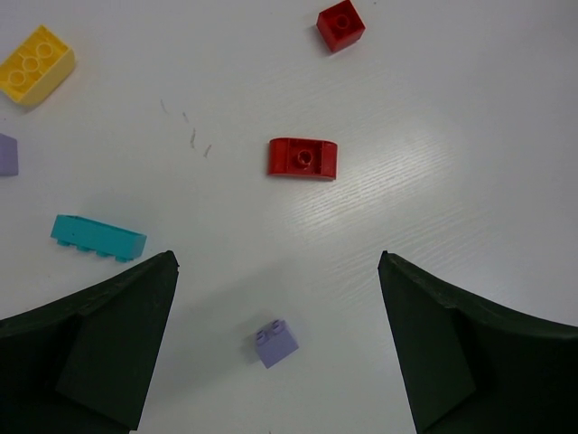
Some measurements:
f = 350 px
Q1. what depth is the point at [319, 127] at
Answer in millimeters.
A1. Estimated at 333 millimeters.

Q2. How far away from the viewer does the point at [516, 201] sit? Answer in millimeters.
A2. Somewhere near 348 millimeters.

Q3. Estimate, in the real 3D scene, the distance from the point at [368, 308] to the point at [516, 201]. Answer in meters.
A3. That's roughly 0.183 meters.

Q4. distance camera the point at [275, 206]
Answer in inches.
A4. Looks like 12.8 inches.

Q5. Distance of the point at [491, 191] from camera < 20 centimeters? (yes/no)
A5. No

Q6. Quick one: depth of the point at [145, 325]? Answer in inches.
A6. Close to 4.7 inches.

